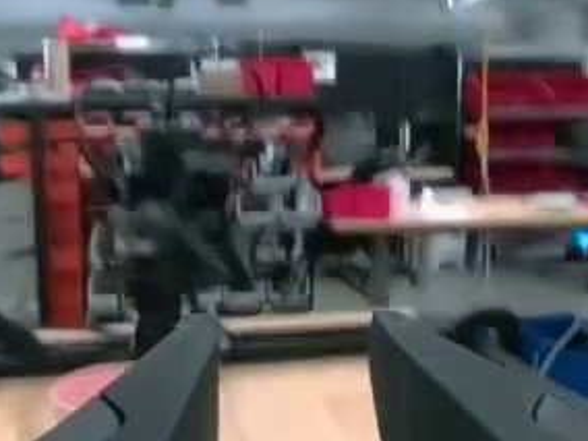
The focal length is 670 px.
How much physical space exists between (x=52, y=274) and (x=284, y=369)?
1.943 metres

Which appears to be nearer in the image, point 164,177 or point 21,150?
point 164,177

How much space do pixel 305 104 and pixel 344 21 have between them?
230.6 centimetres

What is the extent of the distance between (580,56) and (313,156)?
9.490ft

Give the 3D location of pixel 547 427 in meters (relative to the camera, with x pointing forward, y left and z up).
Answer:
(0.069, -0.025, -0.021)

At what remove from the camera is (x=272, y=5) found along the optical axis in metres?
4.329

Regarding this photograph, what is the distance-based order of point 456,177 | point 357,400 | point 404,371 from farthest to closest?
point 456,177 → point 357,400 → point 404,371

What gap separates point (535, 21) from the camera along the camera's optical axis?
4460mm

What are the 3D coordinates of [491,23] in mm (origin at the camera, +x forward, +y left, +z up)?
(4441, -1251, 1263)

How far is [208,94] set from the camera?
7.386 ft

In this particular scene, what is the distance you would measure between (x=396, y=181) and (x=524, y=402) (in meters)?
2.356

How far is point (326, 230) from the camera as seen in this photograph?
2.413 m

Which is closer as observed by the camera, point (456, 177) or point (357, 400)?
point (357, 400)

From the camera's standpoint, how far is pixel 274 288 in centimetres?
231.7

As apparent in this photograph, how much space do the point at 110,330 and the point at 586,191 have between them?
3066 millimetres

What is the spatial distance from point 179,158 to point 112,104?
1.784 m

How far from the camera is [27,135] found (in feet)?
7.955

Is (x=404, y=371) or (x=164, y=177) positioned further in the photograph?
(x=164, y=177)

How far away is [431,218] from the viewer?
7.690 feet

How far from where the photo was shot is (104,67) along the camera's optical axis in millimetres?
3103

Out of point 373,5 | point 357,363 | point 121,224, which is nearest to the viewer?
point 121,224

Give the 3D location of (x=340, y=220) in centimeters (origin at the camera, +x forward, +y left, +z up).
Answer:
(232.1, -15.1, 0.0)

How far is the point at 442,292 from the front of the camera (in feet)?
11.435
